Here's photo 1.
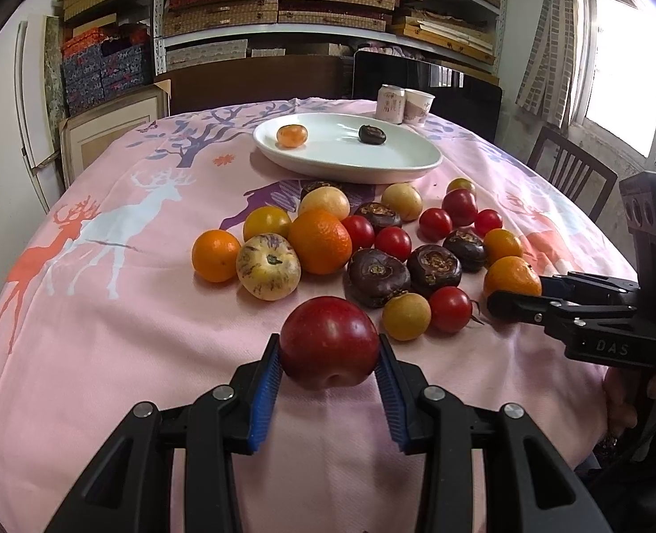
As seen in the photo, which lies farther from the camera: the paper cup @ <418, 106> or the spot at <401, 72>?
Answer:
spot at <401, 72>
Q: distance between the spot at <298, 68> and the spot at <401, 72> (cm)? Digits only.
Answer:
49.9
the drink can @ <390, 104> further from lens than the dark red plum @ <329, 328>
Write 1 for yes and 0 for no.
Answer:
1
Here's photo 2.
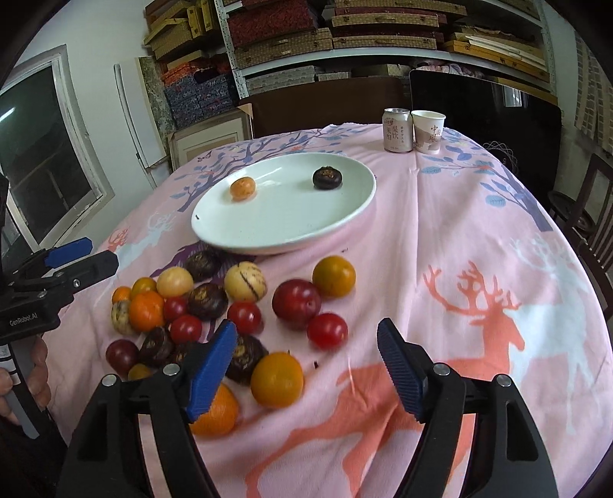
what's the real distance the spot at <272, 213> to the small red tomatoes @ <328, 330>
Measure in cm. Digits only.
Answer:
20.4
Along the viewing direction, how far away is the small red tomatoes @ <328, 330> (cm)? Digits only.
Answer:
16.3
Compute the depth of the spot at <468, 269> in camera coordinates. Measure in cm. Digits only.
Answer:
19.6
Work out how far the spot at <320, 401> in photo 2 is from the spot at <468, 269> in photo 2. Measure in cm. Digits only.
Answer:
18.4
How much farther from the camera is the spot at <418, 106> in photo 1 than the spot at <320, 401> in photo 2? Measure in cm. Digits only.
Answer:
38.9
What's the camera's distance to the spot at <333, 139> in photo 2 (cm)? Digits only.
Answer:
53.2
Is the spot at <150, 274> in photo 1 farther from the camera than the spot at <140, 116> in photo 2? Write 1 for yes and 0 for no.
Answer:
0
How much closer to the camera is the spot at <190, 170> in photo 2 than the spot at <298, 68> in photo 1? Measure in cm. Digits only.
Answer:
43.2
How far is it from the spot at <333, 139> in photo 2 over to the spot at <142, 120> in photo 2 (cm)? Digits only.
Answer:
141.3
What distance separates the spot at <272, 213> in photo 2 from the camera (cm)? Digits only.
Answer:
31.9
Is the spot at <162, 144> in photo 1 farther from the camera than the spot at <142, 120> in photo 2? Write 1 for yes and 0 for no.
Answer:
0
